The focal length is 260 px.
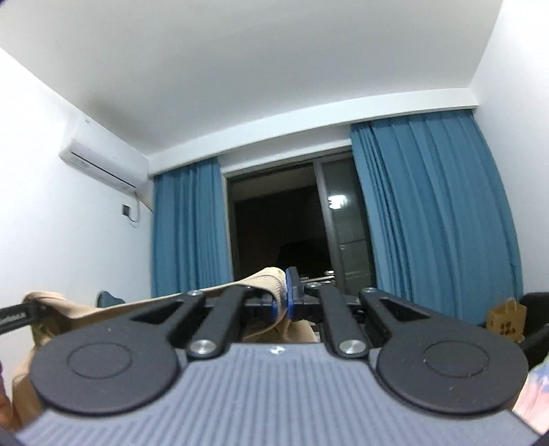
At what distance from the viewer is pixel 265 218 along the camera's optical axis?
2.43m

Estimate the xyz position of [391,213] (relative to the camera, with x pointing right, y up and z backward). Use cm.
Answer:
(83.6, 0.7, -175.6)

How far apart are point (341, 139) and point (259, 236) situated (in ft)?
3.85

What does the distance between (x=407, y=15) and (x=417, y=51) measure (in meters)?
0.36

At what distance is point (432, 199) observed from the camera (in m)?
1.72

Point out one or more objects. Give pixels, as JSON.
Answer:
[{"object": "paper bag", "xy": [506, 317]}, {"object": "garment", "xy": [270, 280]}]

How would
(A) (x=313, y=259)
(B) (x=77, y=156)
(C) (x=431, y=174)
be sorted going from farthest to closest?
(A) (x=313, y=259) > (C) (x=431, y=174) > (B) (x=77, y=156)

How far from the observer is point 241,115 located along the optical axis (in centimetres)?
200.6

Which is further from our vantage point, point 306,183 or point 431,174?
point 306,183

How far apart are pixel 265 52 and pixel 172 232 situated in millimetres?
1733

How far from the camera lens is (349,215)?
2.05 metres

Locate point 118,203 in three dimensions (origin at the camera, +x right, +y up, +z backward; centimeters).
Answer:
(-139.5, 10.1, -191.4)

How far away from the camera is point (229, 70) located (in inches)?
60.11

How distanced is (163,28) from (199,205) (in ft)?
5.02

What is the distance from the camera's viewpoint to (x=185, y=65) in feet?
4.61

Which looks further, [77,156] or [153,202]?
[153,202]

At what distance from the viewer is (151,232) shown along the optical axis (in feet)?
7.71

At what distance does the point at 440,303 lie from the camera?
154.9cm
